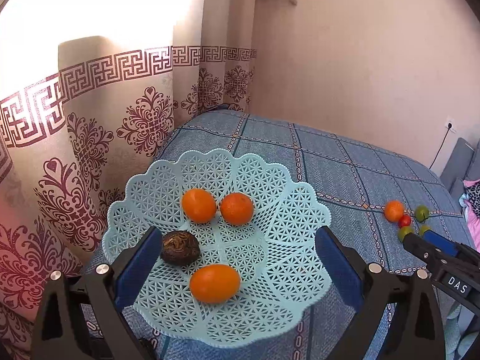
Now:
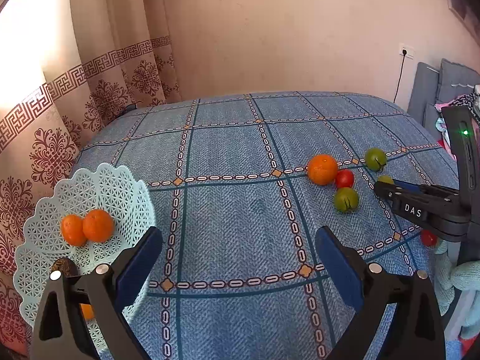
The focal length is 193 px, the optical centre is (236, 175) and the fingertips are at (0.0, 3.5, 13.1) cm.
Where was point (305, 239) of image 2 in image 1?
[384, 253]
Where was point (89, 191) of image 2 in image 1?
[221, 173]
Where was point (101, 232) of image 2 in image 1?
[245, 216]
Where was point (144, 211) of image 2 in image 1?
[297, 207]
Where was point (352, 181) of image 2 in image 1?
[409, 223]
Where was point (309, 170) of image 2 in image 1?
[386, 209]
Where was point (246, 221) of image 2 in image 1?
[351, 234]
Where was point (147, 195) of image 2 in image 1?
[312, 196]
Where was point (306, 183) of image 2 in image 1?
[382, 218]
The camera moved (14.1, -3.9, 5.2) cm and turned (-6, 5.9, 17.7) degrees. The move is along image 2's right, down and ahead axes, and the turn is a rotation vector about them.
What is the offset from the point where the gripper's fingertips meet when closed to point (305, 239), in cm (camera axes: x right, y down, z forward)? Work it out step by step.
Same point in image 1: (384, 253)
Lens distortion: too large to triangulate
Depth ≈ 17.4 cm
Right of the camera ≈ 6.8 cm
Down from the camera ≈ 6.4 cm
From the fingertips = (right, down, depth) − fingertips = (6.8, 6.4, 17.4) − (0.0, 3.5, 13.1) = (6.8, 2.9, 4.3) cm
Is that point where the fingertips would close? no
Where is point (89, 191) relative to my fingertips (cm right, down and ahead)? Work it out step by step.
Same point in image 1: (221, 173)
Lens distortion: too large to triangulate
Depth ≈ 19.3 cm
Right of the camera ≈ -18.9 cm
Down from the camera ≈ 2.2 cm
From the fingertips = (right, down, depth) − fingertips = (-18.9, 2.2, 19.3) − (0.0, 3.5, 13.1) = (-18.9, -1.3, 6.2) cm
Is that point where the fingertips would close? no
